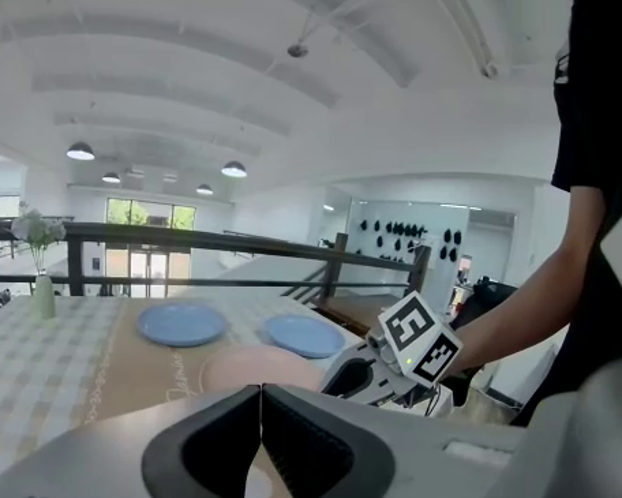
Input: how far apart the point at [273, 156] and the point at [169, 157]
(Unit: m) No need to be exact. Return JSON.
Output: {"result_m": 2.8}
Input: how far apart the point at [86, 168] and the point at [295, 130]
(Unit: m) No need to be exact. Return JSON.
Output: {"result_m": 5.5}
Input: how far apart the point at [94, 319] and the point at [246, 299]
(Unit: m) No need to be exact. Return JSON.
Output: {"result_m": 0.6}
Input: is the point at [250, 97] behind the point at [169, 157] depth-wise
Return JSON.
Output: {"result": false}
